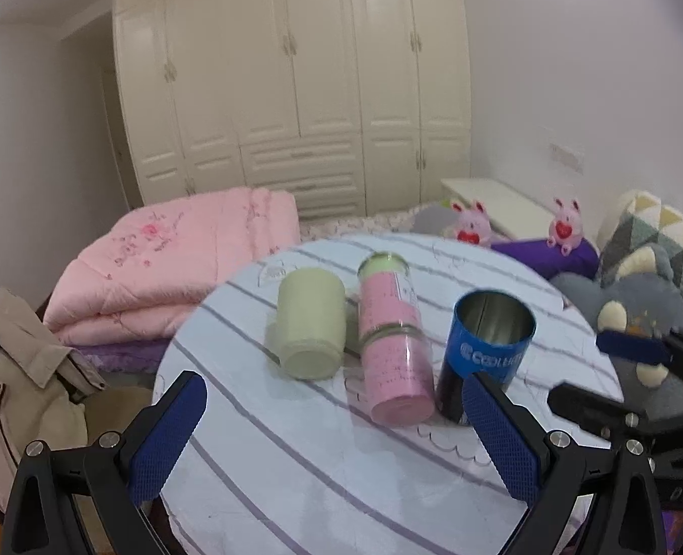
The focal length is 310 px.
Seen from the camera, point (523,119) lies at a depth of 52.1in.
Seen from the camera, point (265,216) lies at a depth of 51.8in.
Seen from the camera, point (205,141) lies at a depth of 69.3in.
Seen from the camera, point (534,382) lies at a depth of 10.5in.
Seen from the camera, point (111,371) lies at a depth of 34.8in.
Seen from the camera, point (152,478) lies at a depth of 2.4in.
